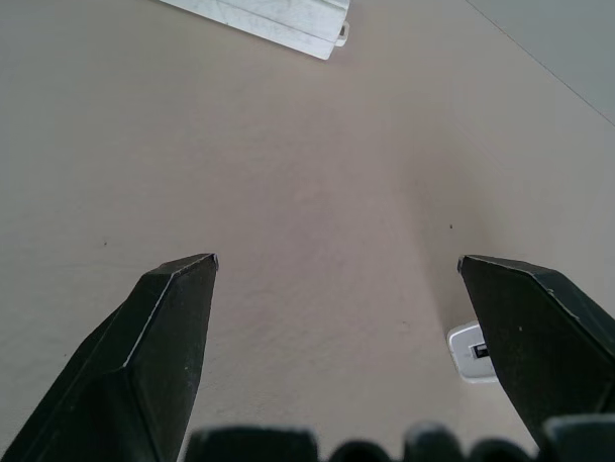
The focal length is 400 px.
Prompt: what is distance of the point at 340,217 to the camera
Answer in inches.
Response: 8.2

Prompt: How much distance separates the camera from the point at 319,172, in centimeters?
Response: 21.4

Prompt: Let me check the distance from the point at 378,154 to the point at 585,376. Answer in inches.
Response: 7.4

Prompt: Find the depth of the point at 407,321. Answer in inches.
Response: 7.7

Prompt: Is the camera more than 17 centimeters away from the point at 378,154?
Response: yes

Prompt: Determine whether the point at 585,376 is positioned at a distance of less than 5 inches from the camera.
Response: yes

